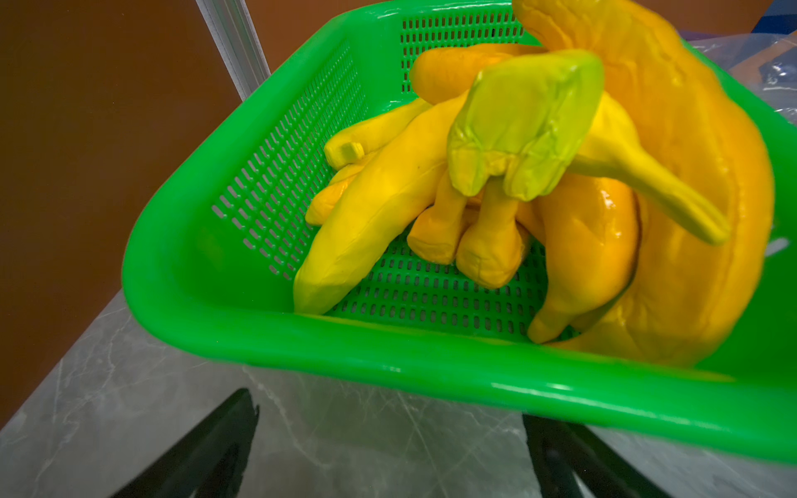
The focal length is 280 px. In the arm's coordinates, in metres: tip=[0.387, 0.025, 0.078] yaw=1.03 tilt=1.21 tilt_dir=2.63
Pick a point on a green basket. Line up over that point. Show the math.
Green basket: at (431, 367)
Spot straight below the gripper: (390, 401)
Gap right in the picture ≈ 0.012 m
Gap up in the picture ≈ -0.003 m
Picture right, in the arm's axes = (cos(yaw), sin(yaw)) = (cos(1.03), sin(1.03)) = (0.515, 0.857)
Picture up, in the arm's axes = (-sin(yaw), cos(yaw)) = (-0.857, 0.515)
Move = gap right * picture right + gap up * picture up = 0.012 * (0.515, 0.857) + (-0.003) * (-0.857, 0.515) = (0.009, 0.009) m
Target = tip + move = (0.387, 0.025) + (0.009, 0.009) = (0.396, 0.034) m
Length of the move = sqrt(0.009^2 + 0.009^2) = 0.013 m
Already lined up (within 0.02 m)? 0.013 < 0.02, so yes
